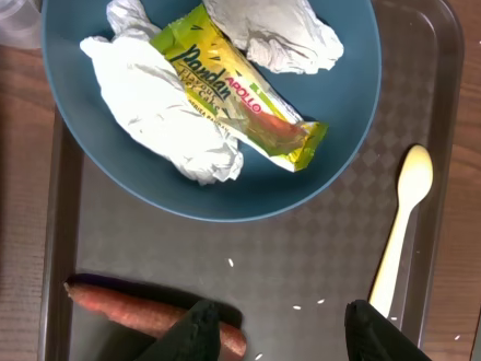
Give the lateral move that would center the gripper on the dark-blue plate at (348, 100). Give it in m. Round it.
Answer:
0.05 right
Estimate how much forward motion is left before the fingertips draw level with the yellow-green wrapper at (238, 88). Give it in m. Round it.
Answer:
0.18
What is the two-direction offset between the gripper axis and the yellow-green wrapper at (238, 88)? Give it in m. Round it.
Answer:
0.03 left, 0.03 up
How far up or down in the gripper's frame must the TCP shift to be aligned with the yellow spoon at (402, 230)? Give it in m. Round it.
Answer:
0.09 down
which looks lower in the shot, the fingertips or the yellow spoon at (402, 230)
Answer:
The fingertips.
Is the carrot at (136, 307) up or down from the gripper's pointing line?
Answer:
down
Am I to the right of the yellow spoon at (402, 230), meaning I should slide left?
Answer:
No.
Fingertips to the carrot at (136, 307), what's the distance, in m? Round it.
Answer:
0.18
